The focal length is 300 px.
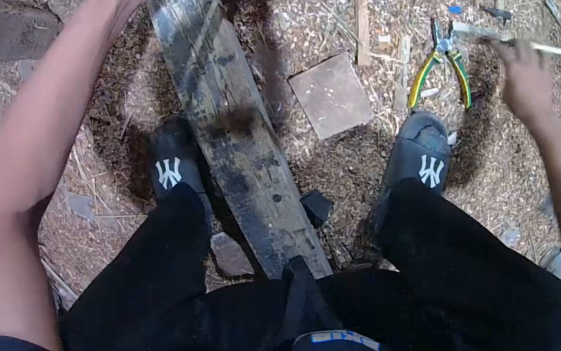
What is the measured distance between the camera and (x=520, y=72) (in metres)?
0.313

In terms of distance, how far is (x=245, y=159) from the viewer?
475 mm

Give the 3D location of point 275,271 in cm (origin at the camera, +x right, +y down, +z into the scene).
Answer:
(-1.2, 19.0, 56.4)

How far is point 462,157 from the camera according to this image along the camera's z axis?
20.80 inches

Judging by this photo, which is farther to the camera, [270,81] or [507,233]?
[507,233]

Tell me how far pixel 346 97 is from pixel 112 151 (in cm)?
47.8

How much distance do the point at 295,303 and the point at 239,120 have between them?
28.4 cm

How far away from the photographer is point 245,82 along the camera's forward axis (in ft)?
1.404

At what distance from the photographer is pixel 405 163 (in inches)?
19.48

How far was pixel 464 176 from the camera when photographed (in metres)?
0.540

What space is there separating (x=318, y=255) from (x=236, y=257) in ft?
0.560

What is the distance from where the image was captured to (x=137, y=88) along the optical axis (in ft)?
1.652

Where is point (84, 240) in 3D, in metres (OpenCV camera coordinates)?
(-0.533, 0.192, 0.662)

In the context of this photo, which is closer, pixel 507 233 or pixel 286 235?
pixel 286 235

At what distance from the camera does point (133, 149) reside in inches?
21.46

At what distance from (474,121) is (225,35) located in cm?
48.9

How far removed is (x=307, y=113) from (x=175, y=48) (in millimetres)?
243

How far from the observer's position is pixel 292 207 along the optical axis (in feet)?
1.658

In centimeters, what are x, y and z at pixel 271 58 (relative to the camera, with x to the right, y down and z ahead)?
(-1.6, -19.5, 46.9)

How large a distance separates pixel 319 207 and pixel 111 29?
45.3cm
